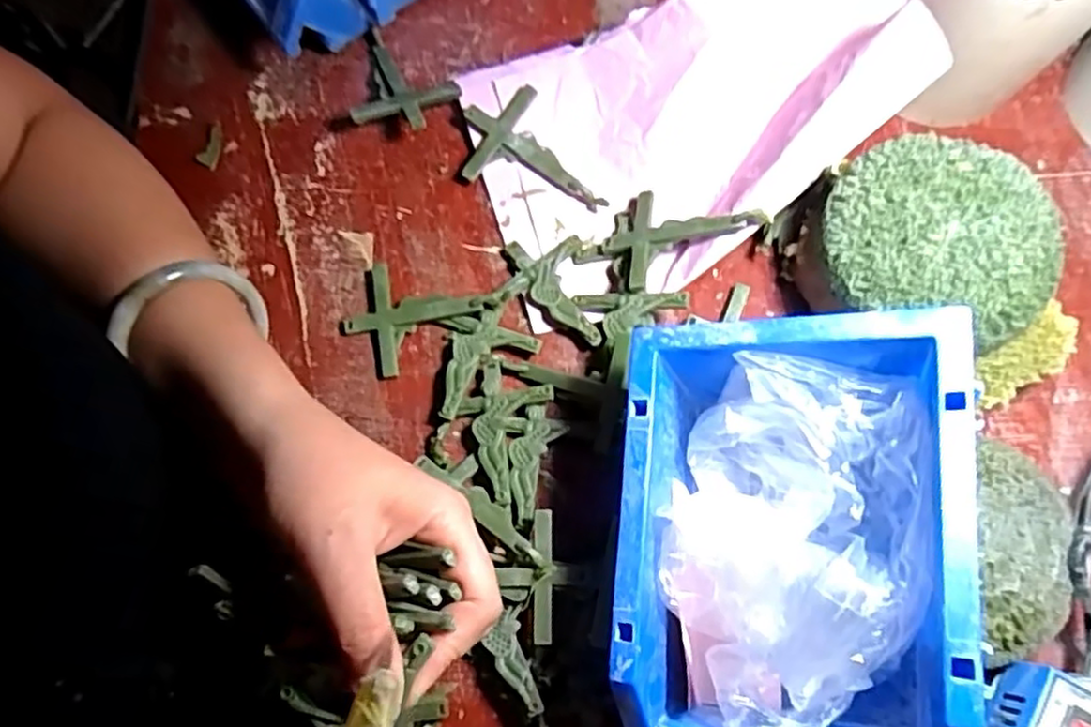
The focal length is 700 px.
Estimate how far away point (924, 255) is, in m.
0.31
